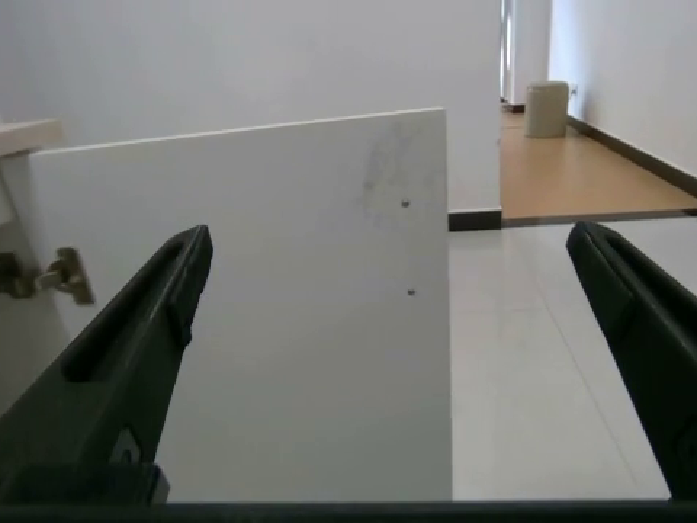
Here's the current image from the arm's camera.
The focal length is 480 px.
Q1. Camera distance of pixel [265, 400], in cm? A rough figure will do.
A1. 53 cm.

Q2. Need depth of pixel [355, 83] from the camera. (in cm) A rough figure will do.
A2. 177 cm.

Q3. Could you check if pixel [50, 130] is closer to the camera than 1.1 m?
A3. Yes.

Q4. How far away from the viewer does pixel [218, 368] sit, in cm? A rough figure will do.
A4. 51 cm.

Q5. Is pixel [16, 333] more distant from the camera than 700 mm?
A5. No.

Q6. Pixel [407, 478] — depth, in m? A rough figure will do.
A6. 0.58 m.

